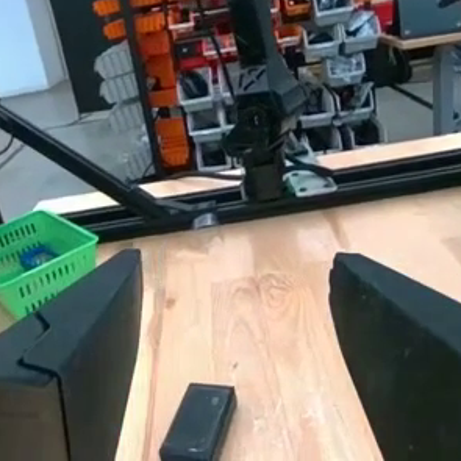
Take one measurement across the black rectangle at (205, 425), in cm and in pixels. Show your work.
Physical size ≈ 3.6 cm
Edges: (176, 416), (226, 433)
Apparent size = √((226 - 176)² + (433 - 416)²) = 53 px
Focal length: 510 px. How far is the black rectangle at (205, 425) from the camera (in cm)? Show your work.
Depth = focal length · physical size / apparent size = 510 · 3.6 / 53 = 34.6 cm
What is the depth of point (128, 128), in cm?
292.2
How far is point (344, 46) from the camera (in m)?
2.065
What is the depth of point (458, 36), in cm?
196.9
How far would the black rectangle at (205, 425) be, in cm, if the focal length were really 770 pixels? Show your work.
Depth = focal length · physical size / apparent size = 770 · 3.6 / 53 = 52.3 cm
